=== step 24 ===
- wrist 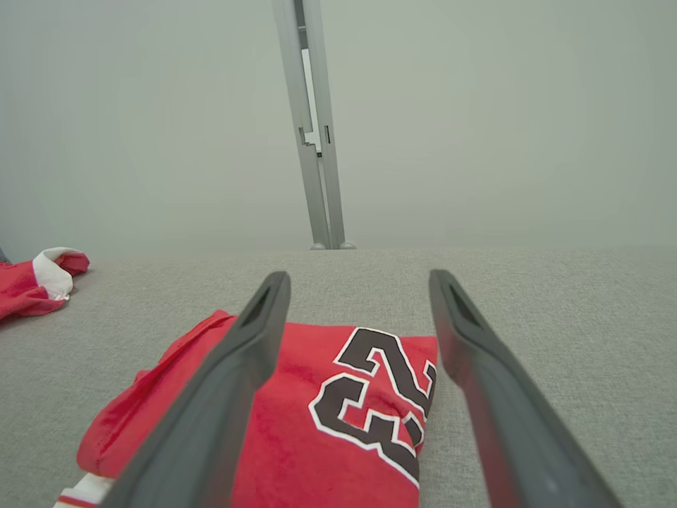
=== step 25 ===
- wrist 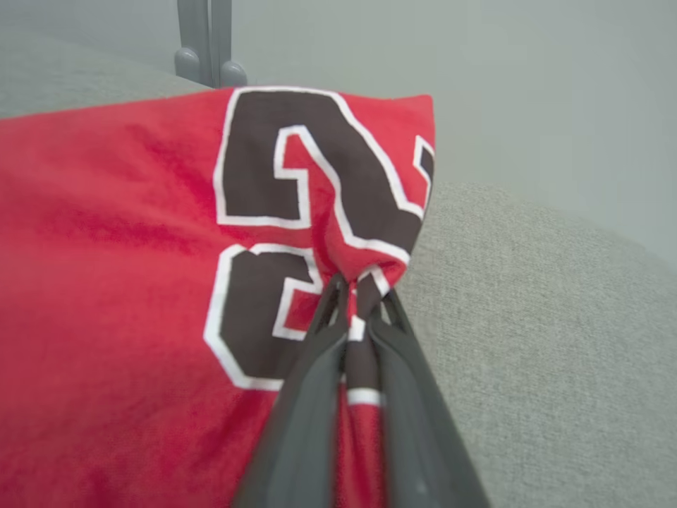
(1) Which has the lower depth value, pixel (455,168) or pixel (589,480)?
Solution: Pixel (589,480).
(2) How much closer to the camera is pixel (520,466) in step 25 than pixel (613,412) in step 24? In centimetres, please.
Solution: 8.2 cm.
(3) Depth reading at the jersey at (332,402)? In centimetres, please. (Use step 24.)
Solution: 20.5 cm.
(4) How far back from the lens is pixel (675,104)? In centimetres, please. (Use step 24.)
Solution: 57.0 cm.
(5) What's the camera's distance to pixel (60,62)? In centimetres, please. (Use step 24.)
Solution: 72.8 cm.
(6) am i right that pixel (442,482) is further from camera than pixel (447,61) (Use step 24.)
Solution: No.
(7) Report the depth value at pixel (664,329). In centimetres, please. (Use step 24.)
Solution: 28.2 cm.
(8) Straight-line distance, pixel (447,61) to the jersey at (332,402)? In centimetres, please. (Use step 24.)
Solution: 62.1 cm.
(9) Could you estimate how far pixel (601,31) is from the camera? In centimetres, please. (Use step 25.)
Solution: 38.9 cm.
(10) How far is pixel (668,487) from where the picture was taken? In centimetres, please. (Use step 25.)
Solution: 15.1 cm.
